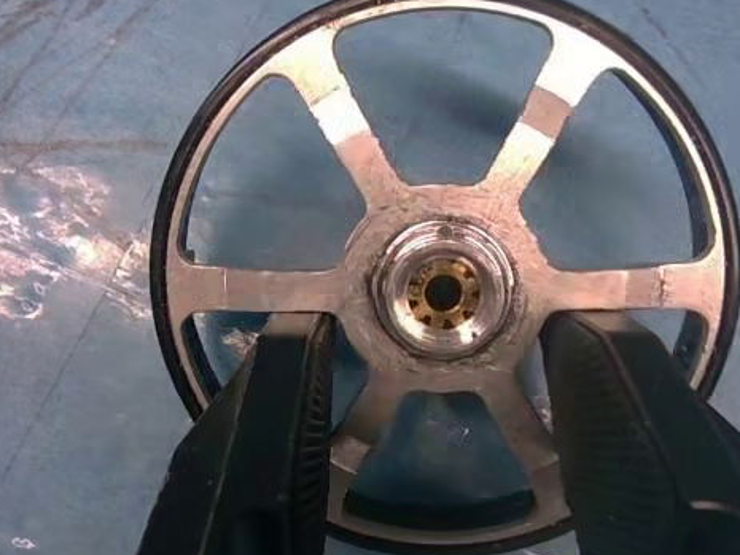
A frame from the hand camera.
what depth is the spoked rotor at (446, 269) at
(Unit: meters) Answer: Close to 0.088 m.
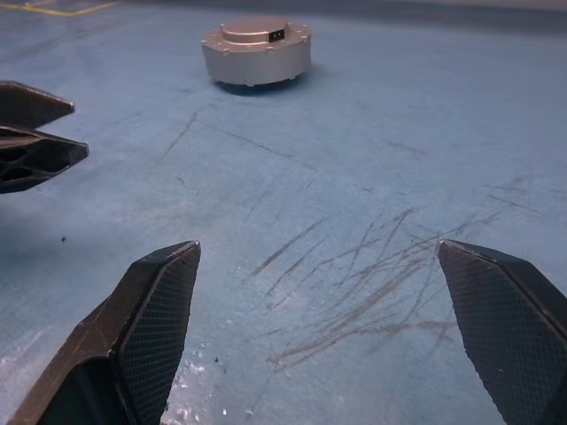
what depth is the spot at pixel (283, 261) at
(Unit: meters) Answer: Close to 0.162 m.
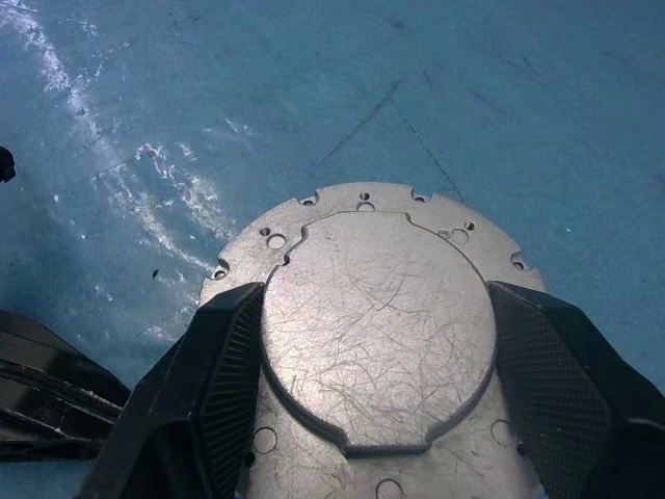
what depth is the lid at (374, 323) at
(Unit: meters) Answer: Close to 0.095 m.
